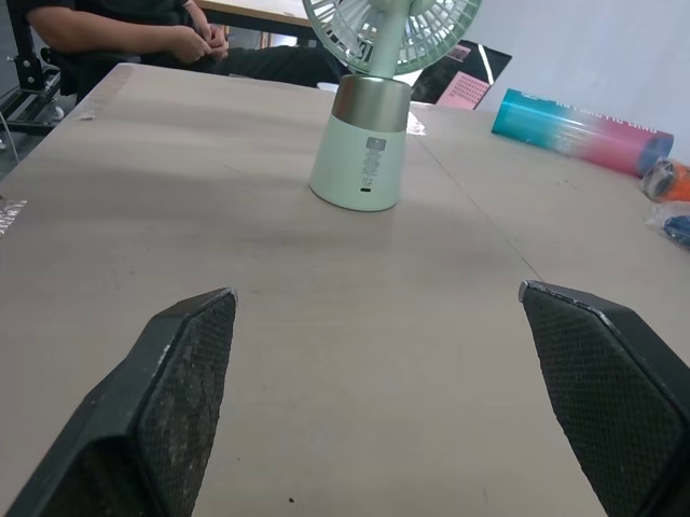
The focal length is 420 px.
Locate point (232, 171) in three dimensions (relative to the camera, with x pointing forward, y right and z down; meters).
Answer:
(0.361, -0.096, -0.079)

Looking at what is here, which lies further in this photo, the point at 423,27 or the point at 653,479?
the point at 423,27

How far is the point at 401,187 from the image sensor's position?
15.54 inches

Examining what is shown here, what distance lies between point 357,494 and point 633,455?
0.115m

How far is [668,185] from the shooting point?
0.486 metres

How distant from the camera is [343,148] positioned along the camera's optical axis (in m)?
0.324

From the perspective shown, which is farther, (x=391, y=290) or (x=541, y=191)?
(x=541, y=191)

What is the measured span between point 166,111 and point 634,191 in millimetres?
564

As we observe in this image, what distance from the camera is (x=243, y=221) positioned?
0.985 feet

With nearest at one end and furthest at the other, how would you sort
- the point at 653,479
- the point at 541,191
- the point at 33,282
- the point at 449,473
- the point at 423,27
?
the point at 653,479
the point at 449,473
the point at 33,282
the point at 423,27
the point at 541,191

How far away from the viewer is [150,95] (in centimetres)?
49.2

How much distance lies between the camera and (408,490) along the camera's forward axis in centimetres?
16.1

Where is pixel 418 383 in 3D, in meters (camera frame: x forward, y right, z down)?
(0.205, 0.036, 0.058)

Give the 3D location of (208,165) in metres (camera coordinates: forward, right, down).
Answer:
(0.365, -0.117, -0.086)

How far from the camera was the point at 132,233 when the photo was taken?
266 mm

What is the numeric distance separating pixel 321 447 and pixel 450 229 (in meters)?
0.224

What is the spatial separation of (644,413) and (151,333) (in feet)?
0.257

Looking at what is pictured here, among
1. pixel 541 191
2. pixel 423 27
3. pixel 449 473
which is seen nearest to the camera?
pixel 449 473

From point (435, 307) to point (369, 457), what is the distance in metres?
0.110

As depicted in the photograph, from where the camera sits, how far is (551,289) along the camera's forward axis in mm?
88

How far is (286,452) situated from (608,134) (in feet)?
1.999

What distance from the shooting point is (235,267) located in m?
0.255
